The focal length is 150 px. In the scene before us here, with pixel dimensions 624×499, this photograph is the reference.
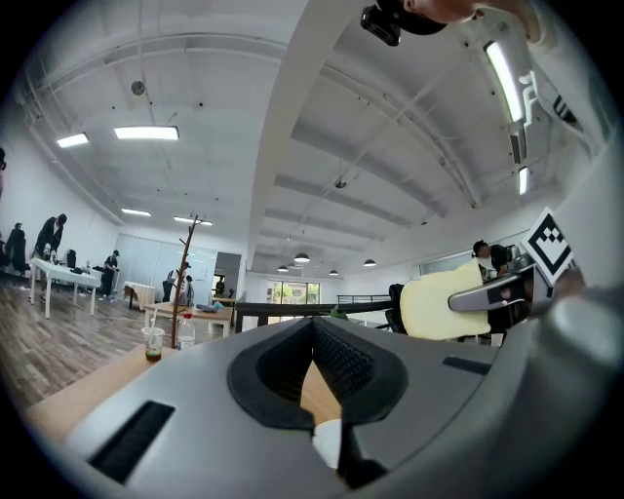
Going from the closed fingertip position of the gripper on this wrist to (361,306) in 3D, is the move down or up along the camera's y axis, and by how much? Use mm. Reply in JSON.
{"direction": "down", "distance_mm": 452}

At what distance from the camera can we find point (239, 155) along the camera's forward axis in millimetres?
2641

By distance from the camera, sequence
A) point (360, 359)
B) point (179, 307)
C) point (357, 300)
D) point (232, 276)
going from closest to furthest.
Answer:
point (360, 359) → point (179, 307) → point (232, 276) → point (357, 300)

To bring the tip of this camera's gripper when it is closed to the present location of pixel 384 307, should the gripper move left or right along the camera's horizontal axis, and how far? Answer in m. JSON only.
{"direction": "right", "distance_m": 0.655}

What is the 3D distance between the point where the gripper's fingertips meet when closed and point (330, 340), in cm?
2.6

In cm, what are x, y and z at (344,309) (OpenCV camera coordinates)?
(26.5, 49.7, 111.3)

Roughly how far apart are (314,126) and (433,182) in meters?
3.319

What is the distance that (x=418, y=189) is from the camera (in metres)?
3.390

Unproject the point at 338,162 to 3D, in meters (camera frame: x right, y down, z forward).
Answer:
(0.598, -1.874, 2.937)

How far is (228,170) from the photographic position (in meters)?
3.012

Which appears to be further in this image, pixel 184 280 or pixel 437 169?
pixel 437 169

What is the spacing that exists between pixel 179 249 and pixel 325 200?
5.309 m

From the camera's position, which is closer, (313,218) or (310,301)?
(313,218)

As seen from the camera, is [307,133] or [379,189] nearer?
[307,133]

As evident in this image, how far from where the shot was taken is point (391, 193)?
149.37 inches

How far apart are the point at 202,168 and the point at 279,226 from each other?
3.311m

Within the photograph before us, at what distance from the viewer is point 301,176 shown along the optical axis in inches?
133.94

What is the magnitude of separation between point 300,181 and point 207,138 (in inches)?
91.66

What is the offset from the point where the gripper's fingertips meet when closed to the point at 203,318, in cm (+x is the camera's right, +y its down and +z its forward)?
(-118.7, 71.9, 119.5)

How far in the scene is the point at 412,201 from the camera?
3.995 metres

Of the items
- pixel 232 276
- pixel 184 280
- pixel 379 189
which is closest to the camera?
pixel 184 280

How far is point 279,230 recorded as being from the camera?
5959mm

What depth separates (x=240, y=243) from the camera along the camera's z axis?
5301 millimetres

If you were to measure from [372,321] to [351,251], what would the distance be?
3.730 metres

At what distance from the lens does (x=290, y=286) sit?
6637mm

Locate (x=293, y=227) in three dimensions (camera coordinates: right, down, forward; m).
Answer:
(-0.685, -0.785, 5.685)

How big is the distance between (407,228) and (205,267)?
8.023 metres
